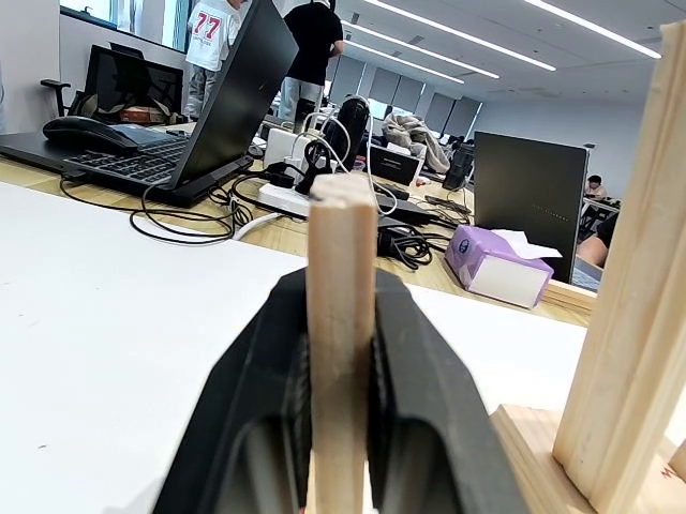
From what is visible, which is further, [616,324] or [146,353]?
[146,353]

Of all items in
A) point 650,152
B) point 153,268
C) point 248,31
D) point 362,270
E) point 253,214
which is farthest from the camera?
point 253,214

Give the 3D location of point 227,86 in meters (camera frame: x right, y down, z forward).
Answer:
(-0.133, -0.212, 0.386)

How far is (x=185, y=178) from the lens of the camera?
0.428 m

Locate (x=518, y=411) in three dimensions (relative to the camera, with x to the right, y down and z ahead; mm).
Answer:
(111, 92, 204)

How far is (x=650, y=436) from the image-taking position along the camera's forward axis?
139 millimetres

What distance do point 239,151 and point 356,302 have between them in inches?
25.80

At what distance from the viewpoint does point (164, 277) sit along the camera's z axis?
0.868ft

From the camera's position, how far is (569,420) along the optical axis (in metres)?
0.167

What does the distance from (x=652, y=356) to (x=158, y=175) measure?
52.2 centimetres

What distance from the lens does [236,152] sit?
618 mm

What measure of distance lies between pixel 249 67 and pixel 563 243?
55.5cm

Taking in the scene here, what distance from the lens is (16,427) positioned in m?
0.138

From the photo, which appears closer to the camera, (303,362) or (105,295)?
(303,362)

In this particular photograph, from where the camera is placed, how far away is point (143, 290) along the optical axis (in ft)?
0.798

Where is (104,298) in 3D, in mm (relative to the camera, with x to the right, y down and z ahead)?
(-162, 23, 224)

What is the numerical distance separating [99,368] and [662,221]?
271 mm

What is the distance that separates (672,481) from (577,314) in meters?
0.345

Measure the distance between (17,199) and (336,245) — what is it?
39.8 cm

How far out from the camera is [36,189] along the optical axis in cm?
35.1

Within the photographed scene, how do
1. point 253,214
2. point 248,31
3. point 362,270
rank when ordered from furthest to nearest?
point 253,214 > point 248,31 > point 362,270

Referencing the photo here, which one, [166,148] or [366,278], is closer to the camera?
[366,278]

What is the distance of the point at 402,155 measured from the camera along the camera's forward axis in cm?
120.2
